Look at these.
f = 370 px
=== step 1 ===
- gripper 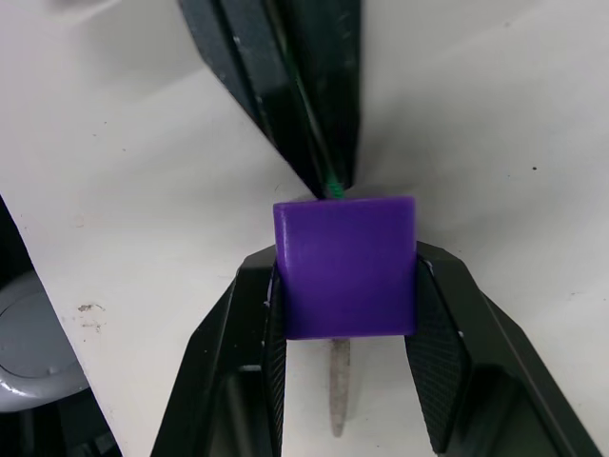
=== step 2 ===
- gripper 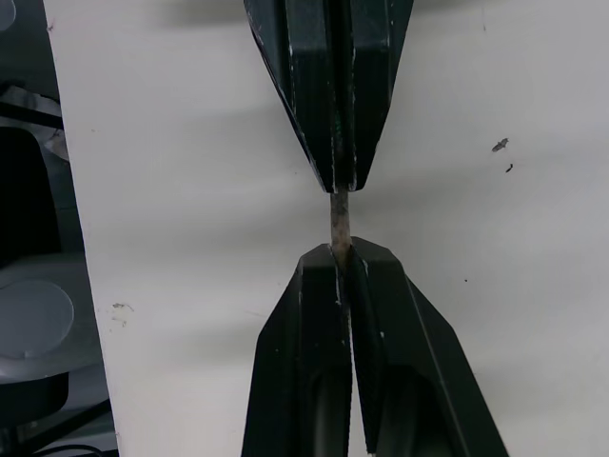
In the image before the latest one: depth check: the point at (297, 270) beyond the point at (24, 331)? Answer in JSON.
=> {"answer": false}
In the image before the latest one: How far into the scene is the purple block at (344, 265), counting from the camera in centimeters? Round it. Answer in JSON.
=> {"answer_cm": 7}
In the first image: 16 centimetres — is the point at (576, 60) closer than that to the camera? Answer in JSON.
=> {"answer": true}
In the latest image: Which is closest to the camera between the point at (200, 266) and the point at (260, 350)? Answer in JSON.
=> {"answer": "point at (260, 350)"}
